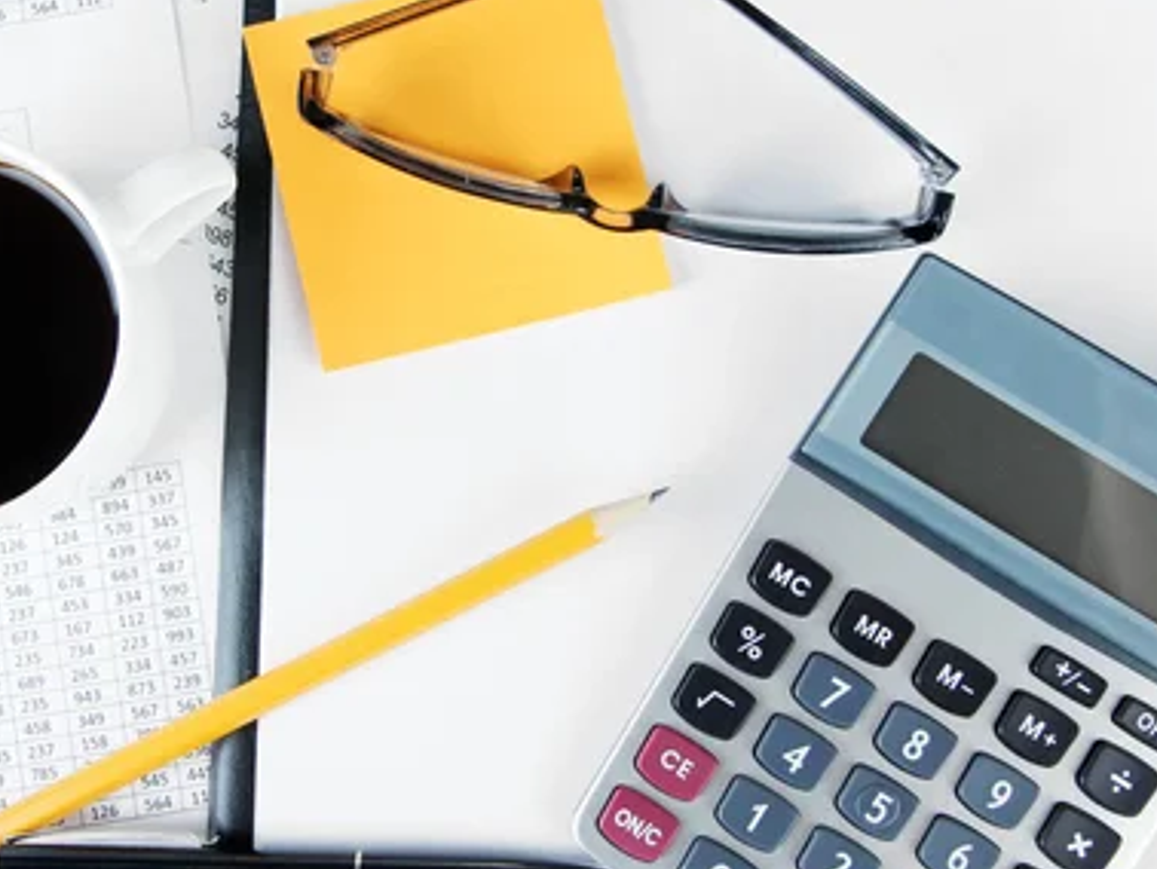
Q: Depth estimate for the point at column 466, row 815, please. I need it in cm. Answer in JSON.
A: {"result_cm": 45.5}
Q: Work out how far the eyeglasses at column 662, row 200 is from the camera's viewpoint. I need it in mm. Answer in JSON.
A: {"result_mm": 448}
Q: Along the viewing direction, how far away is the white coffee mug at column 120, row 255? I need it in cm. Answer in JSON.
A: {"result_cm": 40.3}
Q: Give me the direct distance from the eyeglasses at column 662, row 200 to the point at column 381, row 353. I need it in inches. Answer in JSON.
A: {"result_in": 2.7}
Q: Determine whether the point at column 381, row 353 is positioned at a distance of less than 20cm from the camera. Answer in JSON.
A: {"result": false}
